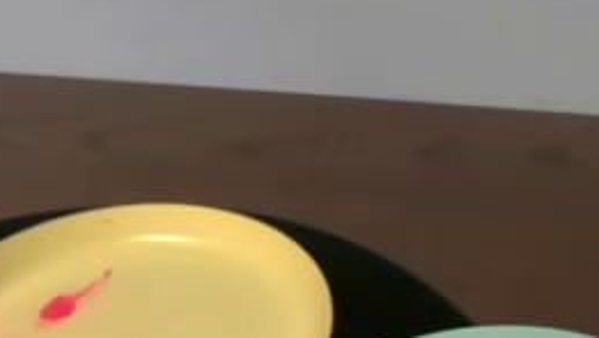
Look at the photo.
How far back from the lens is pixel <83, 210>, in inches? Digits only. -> 18
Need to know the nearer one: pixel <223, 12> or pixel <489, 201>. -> pixel <489, 201>
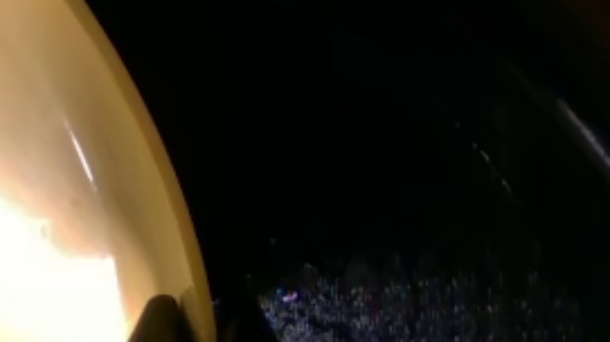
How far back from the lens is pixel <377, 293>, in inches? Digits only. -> 4
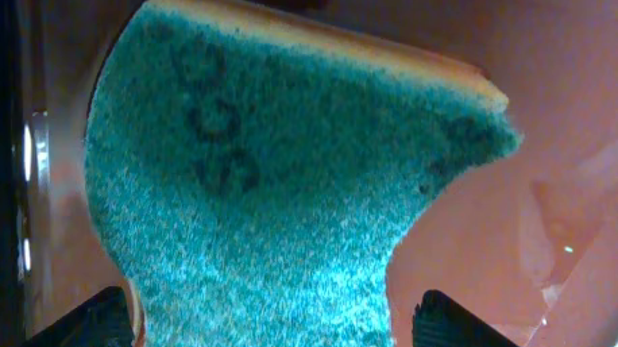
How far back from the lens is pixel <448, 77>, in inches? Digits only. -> 3
